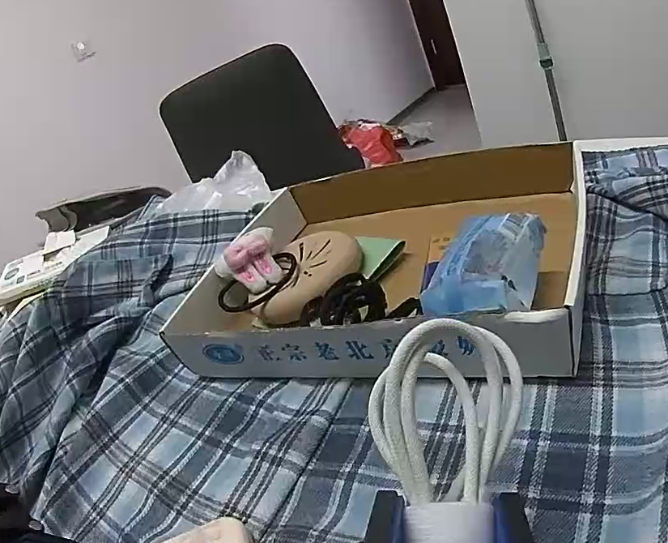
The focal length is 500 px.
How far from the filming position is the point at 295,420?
0.241 metres

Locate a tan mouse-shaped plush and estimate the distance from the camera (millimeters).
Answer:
(312, 271), 313 millimeters

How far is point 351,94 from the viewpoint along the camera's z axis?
312.1 centimetres

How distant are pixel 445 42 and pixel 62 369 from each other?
4068 mm

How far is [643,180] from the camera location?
10.98 inches

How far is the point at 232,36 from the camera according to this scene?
2291mm

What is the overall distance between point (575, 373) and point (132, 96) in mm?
2080

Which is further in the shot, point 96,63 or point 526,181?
point 96,63

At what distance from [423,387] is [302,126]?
104.2 cm

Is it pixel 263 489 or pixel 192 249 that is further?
pixel 192 249

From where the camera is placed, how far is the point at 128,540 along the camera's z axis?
8.59 inches

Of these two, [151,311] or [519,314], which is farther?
[151,311]

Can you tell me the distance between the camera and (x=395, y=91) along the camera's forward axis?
11.642 feet

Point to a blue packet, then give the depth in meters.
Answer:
(483, 267), 0.208 meters

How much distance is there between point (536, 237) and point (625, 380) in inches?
3.27

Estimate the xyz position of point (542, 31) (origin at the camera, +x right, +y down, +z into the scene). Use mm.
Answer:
(506, -674, 1146)

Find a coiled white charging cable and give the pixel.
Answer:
[448, 530]

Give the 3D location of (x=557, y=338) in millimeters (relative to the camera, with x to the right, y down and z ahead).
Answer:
(89, 25, 184)

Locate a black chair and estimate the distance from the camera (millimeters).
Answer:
[248, 109], 1123 millimeters

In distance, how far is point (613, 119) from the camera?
46.14 inches

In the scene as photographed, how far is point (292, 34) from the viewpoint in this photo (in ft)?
8.702
